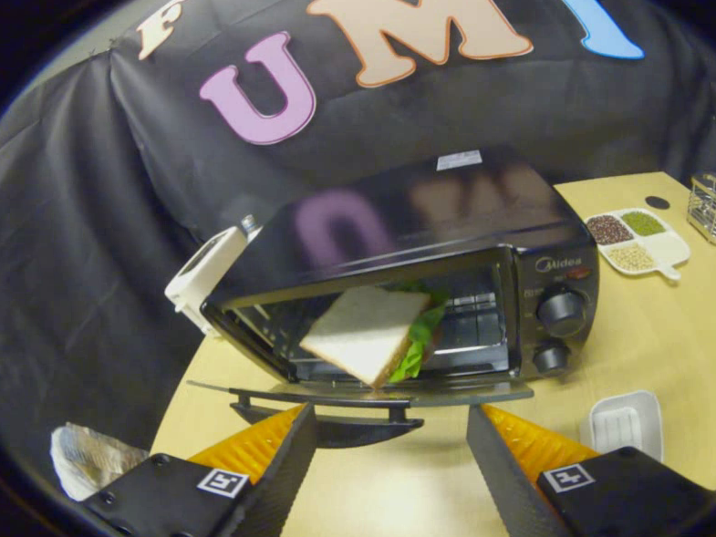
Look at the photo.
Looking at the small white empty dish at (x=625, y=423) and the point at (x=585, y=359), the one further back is the point at (x=585, y=359).
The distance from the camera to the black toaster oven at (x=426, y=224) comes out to 204mm.
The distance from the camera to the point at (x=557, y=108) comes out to 416mm.
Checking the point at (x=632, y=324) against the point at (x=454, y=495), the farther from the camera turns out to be the point at (x=632, y=324).
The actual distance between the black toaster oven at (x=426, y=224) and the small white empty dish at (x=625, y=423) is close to 275mm.
